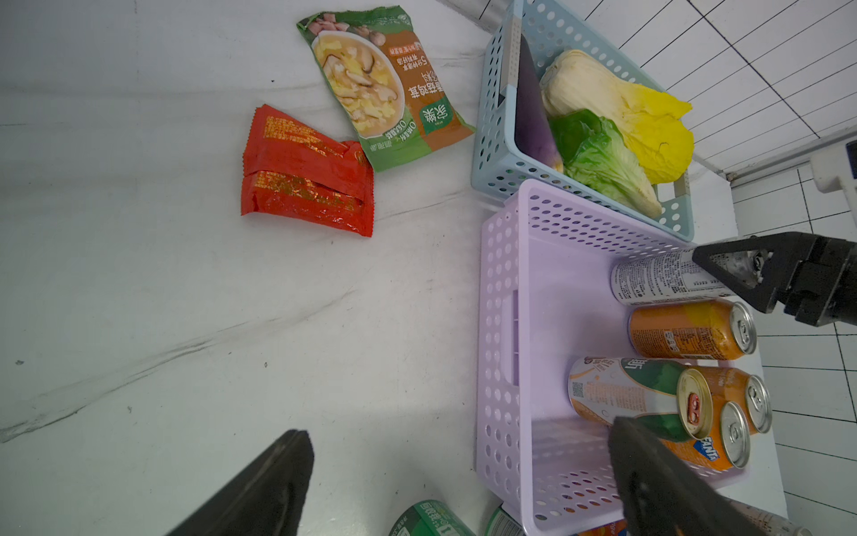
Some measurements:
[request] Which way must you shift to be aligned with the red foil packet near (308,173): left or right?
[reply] left
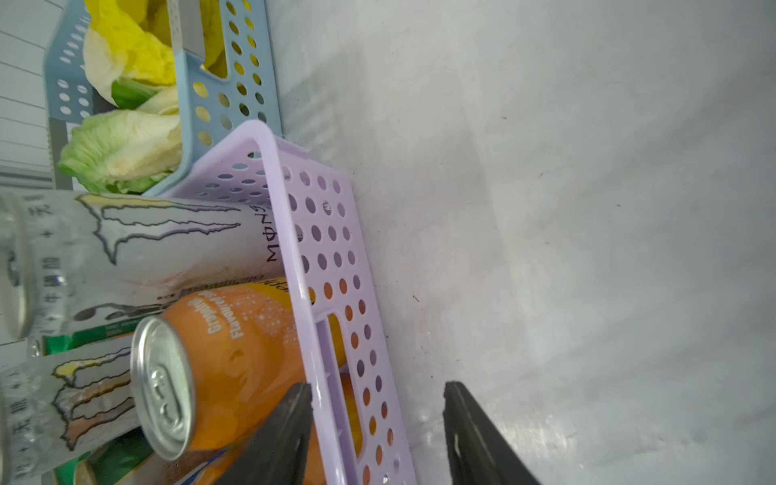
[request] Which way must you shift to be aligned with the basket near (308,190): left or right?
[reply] left
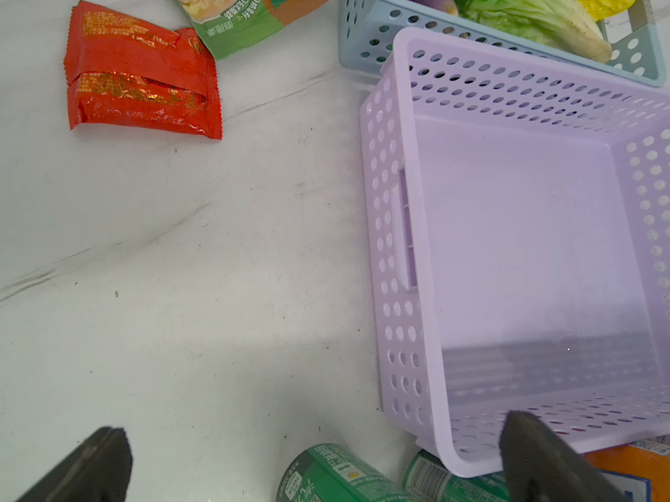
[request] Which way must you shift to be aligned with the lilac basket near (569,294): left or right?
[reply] right
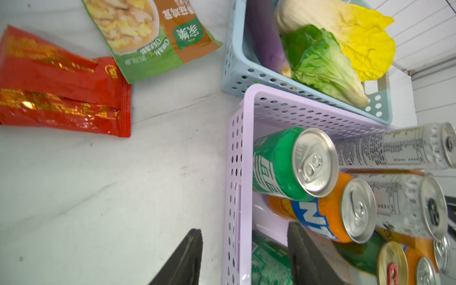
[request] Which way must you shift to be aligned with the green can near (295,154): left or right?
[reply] right
